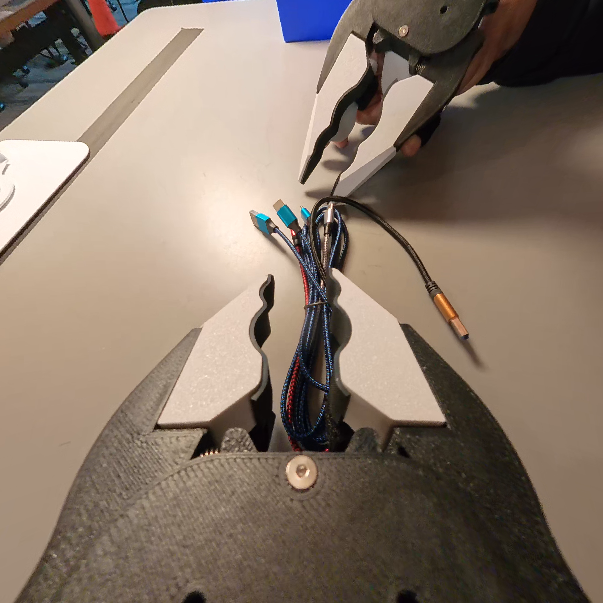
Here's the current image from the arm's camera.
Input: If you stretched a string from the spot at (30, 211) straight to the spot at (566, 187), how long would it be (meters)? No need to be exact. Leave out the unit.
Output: 0.50
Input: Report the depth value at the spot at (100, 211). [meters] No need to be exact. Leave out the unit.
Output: 0.26
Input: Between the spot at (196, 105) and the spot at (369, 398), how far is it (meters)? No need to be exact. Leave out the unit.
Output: 0.42
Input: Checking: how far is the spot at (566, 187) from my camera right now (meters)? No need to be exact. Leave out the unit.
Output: 0.20
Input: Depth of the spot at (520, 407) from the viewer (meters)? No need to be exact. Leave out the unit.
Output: 0.14
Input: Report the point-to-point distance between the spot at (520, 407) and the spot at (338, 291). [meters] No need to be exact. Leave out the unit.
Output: 0.12
